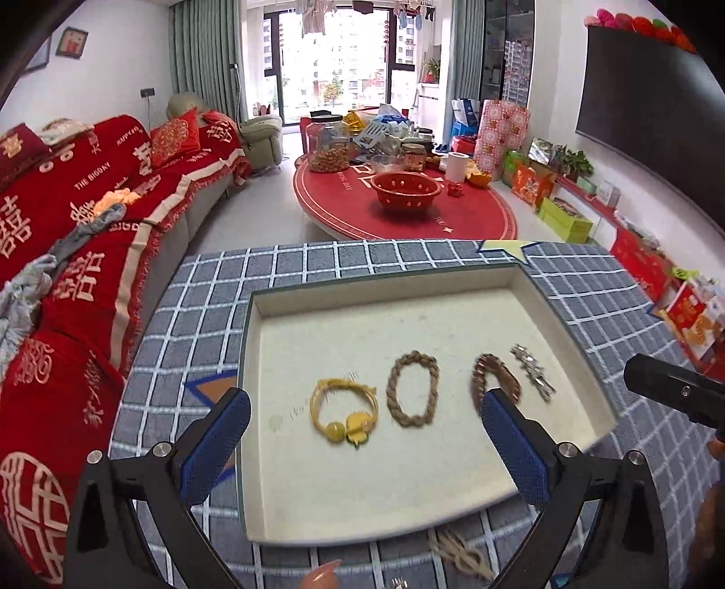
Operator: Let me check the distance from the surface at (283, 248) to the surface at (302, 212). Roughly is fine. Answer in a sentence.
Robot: The surface at (283, 248) and the surface at (302, 212) are 55 in apart.
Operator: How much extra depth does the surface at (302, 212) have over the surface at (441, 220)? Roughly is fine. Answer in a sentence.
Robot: The depth of the surface at (302, 212) exceeds that of the surface at (441, 220) by 37 in.
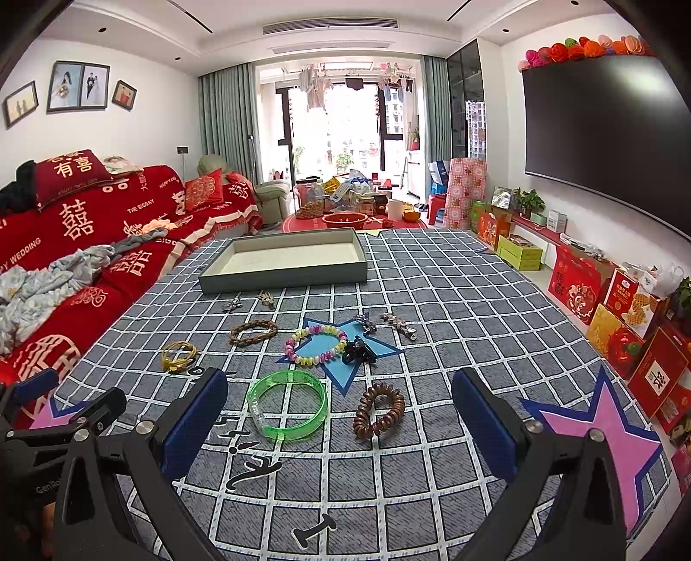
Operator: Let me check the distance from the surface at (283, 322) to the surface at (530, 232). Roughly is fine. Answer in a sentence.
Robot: The surface at (283, 322) and the surface at (530, 232) are 88 in apart.
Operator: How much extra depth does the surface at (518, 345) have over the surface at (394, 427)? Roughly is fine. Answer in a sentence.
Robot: The depth of the surface at (518, 345) exceeds that of the surface at (394, 427) by 3 in.
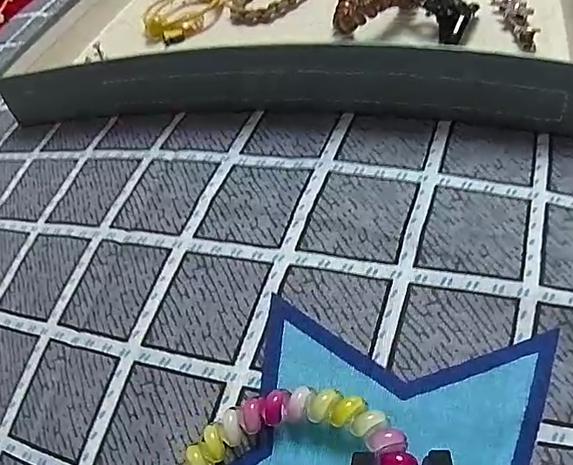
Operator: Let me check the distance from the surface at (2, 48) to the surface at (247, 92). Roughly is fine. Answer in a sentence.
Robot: The surface at (2, 48) and the surface at (247, 92) are 11 in apart.
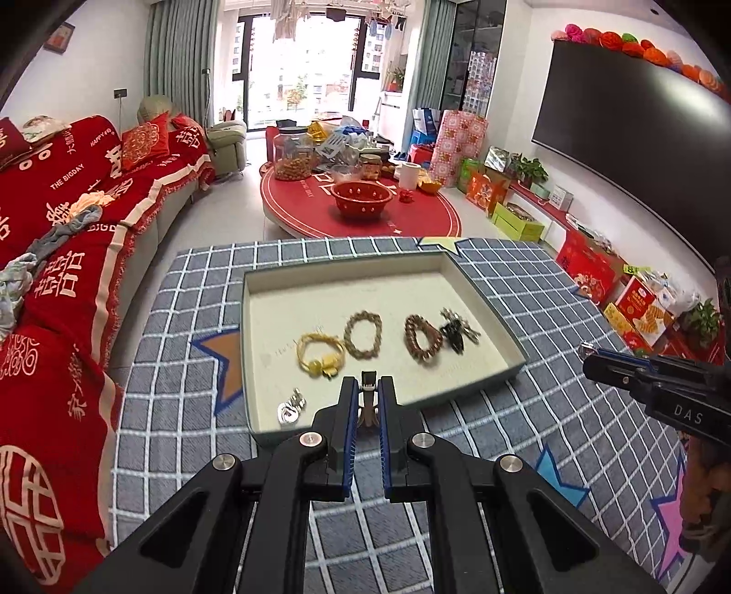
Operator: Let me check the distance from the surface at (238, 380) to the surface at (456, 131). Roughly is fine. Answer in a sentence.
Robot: The surface at (238, 380) and the surface at (456, 131) are 105 in apart.
